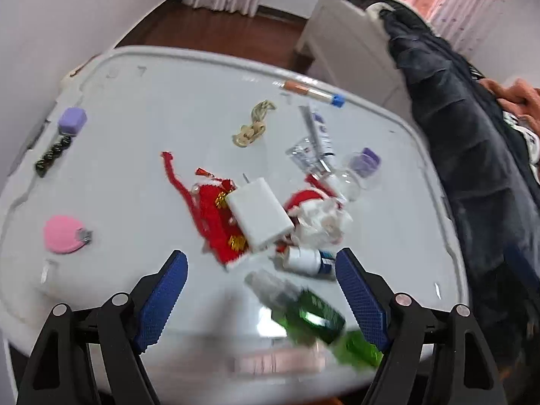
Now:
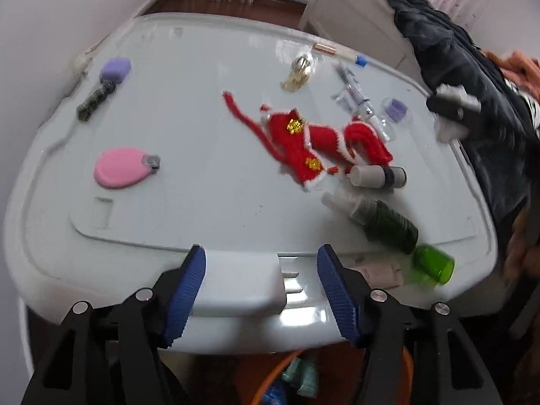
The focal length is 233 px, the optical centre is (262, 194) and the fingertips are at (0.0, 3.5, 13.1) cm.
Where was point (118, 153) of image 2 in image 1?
[61, 221]
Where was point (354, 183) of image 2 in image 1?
[284, 264]
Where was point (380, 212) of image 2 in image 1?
[302, 300]
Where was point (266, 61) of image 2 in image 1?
[226, 106]
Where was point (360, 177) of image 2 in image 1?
[289, 260]
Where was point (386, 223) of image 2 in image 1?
[307, 311]
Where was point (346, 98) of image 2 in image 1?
[306, 151]
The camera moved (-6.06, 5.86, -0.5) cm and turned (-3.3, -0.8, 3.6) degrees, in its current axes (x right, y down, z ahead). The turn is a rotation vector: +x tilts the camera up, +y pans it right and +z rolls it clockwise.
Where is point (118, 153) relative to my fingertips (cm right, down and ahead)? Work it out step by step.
Match in image 1: (61, 221)
Lens distortion: too large to triangulate
Estimated depth ≈ 15.4 cm
Right of the camera ≈ -11.1 cm
Down from the camera ≈ -3.2 cm
From the fingertips = (right, down, depth) - fingertips = (-11.1, -3.2, 15.4) - (0.0, 3.5, 13.1) = (-11.1, -6.7, 2.3) cm
Between the fingers? no
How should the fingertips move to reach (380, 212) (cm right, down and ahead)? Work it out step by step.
Match in image 1: (302, 300)
Lens distortion: too large to triangulate
Estimated depth ≈ 17.6 cm
Right of the camera ≈ 9.8 cm
Down from the camera ≈ 1.5 cm
From the fingertips = (right, down, depth) - fingertips = (9.8, 1.5, 17.6) - (0.0, 3.5, 13.1) = (9.8, -2.0, 4.5) cm
Between the fingers? no
